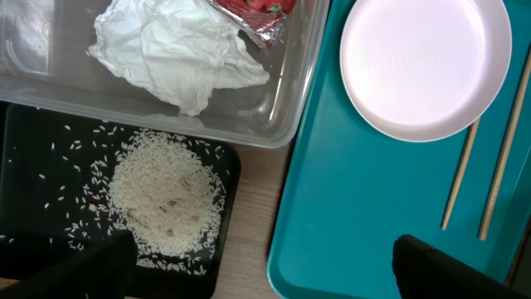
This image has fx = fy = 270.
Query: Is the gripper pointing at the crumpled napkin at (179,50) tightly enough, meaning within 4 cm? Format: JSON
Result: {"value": false}
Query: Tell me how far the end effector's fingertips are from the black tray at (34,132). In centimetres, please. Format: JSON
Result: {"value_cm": 32.5}
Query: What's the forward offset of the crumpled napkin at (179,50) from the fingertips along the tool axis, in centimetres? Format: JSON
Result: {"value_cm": 19.8}
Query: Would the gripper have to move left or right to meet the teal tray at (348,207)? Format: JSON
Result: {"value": "right"}
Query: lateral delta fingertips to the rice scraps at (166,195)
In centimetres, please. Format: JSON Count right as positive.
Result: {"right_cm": -11.5}
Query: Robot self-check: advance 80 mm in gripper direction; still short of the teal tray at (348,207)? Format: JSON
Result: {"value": true}
